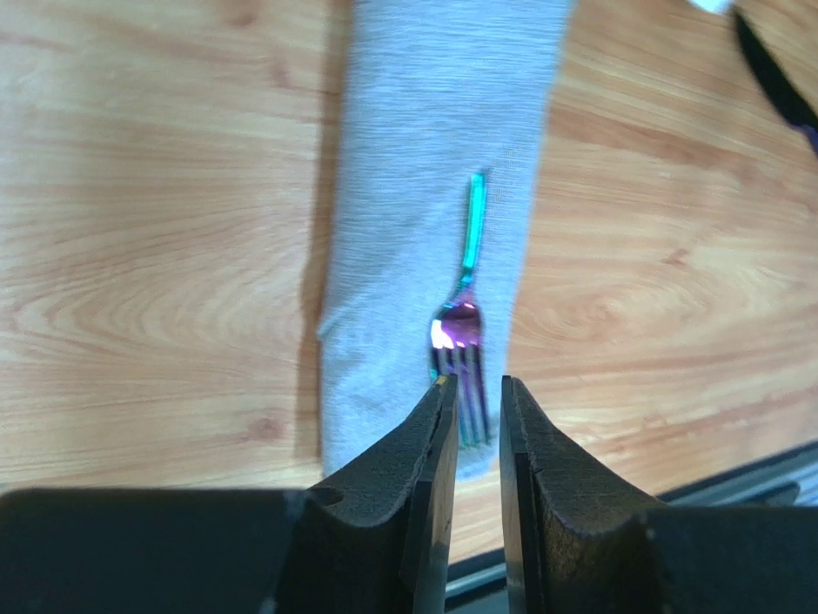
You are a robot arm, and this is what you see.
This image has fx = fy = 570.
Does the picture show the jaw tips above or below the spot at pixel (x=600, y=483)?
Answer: In the picture, the jaw tips are above the spot at pixel (x=600, y=483).
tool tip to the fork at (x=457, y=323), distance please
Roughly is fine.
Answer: About 106 mm from the fork at (x=457, y=323).
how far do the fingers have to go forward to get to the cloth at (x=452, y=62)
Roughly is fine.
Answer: Approx. 121 mm.
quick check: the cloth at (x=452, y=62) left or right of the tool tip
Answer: For the cloth at (x=452, y=62), it's left.
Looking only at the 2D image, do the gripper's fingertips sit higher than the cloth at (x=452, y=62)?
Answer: No.
